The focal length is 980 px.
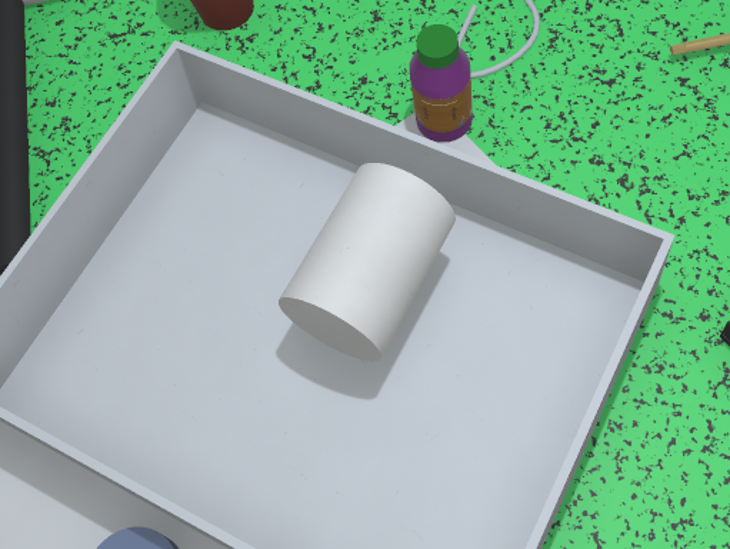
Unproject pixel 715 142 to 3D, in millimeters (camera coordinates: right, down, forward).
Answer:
(269, -102, 744)

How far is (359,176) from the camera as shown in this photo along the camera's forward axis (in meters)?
0.67

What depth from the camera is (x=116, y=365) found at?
0.72m

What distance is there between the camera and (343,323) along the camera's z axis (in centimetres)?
62.3

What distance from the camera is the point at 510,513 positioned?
0.65 m

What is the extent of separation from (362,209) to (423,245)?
0.05 meters

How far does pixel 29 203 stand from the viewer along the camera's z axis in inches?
30.89

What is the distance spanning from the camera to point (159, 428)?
701 mm

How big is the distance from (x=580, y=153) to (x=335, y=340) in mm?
248

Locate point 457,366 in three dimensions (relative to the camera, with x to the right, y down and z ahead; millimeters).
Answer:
(65, 65, 692)

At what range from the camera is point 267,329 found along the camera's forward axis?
2.370 feet

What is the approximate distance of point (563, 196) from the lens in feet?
2.15

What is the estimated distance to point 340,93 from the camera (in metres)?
0.81

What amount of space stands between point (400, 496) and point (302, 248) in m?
0.20

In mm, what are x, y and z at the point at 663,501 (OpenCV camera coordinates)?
(194, 147, 639)
